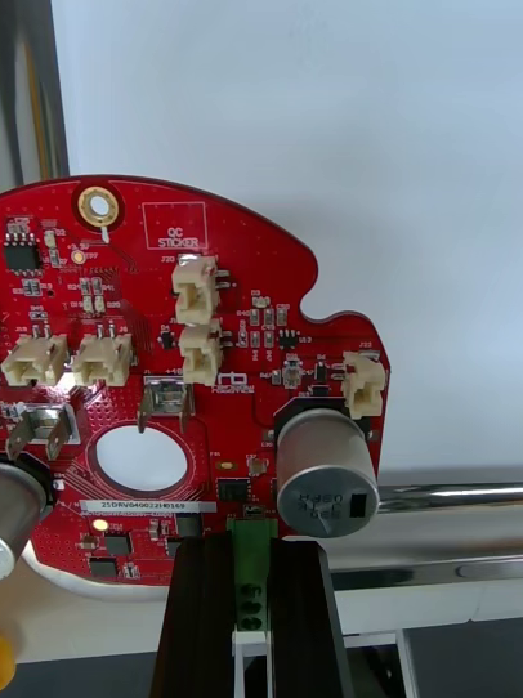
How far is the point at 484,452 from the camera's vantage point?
0.21 meters

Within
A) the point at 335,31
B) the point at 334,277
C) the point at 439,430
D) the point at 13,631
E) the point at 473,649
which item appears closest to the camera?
the point at 335,31

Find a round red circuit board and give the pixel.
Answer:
[175, 356]

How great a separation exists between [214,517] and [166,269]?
0.06m

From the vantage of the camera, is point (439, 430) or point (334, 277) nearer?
point (334, 277)

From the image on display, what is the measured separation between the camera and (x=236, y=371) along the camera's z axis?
97 mm

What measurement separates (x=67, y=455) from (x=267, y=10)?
4.96 inches

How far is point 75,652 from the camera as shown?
0.24 metres

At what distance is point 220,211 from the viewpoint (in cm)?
8.3

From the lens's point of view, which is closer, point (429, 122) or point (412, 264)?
point (429, 122)

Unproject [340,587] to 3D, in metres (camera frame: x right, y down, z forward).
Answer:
(0.030, 0.091, 0.199)

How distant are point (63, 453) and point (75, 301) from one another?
0.114 ft

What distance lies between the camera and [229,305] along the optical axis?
0.09 m

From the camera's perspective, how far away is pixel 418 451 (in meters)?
0.21

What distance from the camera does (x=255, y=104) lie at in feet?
0.47

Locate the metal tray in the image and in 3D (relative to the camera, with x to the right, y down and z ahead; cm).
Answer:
(473, 495), at (8.9, 6.1, 21.8)

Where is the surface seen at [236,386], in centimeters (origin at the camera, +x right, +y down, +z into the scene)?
(-0.5, 0.7, 9.8)

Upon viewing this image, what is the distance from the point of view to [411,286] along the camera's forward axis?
17.6 cm
